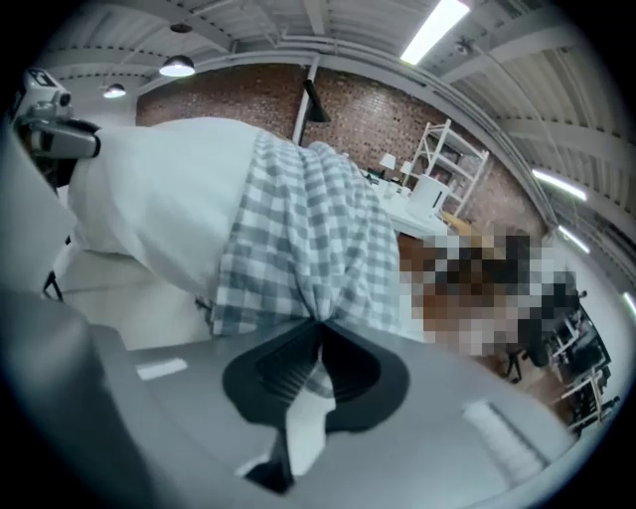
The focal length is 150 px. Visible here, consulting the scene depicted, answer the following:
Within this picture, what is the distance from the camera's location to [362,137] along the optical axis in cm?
222.4

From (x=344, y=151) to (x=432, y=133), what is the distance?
5.311 feet

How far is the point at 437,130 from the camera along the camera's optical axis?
5.310 ft

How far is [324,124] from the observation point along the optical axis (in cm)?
218.5

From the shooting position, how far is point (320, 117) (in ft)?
2.18

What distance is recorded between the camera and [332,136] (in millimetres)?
2283

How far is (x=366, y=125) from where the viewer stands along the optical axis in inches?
82.61

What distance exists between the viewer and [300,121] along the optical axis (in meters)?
2.09

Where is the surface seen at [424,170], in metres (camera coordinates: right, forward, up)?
(1.954, 2.281, 1.441)

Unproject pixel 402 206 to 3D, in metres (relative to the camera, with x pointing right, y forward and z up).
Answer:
(0.531, 0.872, 0.265)

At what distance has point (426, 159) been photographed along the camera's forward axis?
7.127 feet
